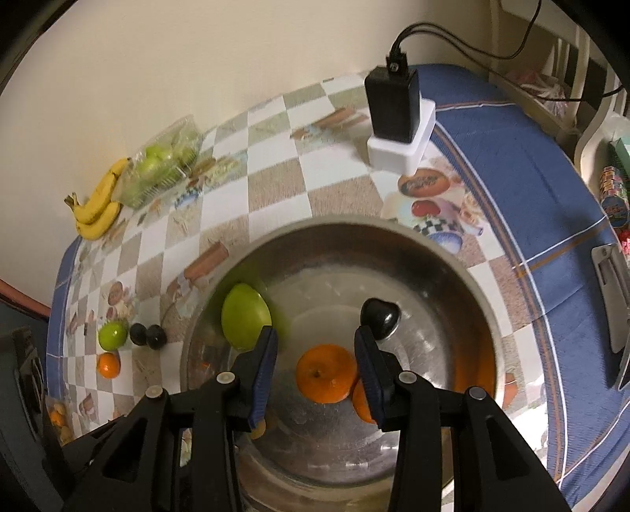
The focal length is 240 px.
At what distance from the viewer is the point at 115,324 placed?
226 mm

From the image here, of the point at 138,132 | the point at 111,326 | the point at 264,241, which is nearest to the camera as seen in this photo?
the point at 264,241

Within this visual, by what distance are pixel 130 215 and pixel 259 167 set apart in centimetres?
29.5

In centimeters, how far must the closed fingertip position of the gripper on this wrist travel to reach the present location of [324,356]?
2.1

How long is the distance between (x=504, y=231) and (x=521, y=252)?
0.080 feet

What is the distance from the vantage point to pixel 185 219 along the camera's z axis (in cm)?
27.8

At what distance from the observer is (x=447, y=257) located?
14.0 centimetres

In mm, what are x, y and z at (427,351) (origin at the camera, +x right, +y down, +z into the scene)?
(80, 57, 150)

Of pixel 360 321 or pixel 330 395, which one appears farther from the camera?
pixel 360 321

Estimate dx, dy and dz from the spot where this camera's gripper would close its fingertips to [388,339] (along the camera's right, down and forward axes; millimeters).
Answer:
(53, 13, 33)

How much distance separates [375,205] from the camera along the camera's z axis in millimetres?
207

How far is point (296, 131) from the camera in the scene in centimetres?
28.0

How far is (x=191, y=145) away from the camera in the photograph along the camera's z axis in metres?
0.311

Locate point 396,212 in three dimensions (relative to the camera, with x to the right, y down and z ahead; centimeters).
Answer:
(7.2, -5.1, 19.8)

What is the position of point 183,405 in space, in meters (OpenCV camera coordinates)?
(-0.046, 0.047, 0.066)

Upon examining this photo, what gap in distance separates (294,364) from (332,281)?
0.234 feet

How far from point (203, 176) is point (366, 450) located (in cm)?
37.2

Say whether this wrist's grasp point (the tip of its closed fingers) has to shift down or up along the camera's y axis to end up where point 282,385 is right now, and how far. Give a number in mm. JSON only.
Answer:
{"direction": "down", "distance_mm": 52}

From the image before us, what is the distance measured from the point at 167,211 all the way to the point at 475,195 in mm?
386

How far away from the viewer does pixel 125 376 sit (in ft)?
0.729

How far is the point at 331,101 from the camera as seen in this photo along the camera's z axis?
0.939ft

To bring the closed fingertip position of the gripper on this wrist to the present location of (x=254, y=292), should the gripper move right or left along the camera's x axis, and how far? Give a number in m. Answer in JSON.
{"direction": "left", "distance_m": 0.047}

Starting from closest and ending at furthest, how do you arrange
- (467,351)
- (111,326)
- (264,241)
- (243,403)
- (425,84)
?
1. (243,403)
2. (467,351)
3. (264,241)
4. (111,326)
5. (425,84)

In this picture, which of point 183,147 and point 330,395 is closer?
point 330,395

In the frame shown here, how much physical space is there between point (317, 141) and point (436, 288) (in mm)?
215

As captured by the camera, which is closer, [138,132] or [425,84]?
[425,84]

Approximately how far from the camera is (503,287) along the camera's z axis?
0.146 metres
